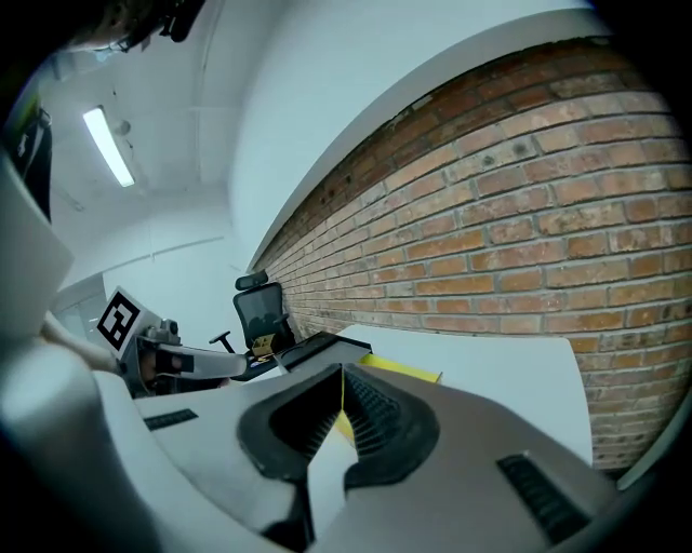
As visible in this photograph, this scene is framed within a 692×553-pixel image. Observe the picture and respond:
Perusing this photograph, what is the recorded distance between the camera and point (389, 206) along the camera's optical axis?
0.498 meters

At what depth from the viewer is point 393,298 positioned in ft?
1.925

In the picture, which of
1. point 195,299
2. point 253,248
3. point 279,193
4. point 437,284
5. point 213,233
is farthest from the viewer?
point 213,233

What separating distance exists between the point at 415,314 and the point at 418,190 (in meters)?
0.396

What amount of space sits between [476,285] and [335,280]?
609 mm

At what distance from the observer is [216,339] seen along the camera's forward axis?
104.7 centimetres

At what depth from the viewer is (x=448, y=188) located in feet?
1.155

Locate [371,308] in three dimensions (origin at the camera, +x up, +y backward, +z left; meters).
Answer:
(-0.116, -0.684, -0.106)

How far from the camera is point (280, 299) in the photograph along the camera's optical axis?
1.452m

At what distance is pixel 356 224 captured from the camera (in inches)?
24.61

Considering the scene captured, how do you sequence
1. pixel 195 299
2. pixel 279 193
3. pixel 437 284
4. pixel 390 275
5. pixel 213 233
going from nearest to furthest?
pixel 437 284 → pixel 390 275 → pixel 279 193 → pixel 195 299 → pixel 213 233

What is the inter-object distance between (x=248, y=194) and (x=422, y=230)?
150.0cm

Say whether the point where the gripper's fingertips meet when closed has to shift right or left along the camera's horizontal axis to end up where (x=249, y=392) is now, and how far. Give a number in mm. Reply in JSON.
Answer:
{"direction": "left", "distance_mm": 40}

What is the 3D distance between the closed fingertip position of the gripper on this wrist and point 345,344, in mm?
395

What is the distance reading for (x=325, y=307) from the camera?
97.2 cm

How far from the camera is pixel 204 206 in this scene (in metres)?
2.025

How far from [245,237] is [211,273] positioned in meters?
1.110

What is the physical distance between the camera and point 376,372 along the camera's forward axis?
95mm

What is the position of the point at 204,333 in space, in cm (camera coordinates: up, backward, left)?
(-77.9, -192.8, 211.7)

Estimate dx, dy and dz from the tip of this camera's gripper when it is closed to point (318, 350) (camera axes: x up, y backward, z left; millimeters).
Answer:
(-156, -360, 78)

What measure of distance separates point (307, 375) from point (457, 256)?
45.4 cm

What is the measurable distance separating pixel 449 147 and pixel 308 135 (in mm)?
482

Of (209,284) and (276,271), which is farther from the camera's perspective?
(209,284)

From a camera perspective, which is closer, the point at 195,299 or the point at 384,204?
the point at 384,204

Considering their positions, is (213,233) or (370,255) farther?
(213,233)

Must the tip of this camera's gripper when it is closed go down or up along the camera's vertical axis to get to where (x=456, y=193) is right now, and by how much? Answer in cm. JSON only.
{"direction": "up", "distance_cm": 27.6}

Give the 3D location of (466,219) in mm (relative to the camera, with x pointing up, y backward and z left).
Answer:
(155, -343, -302)
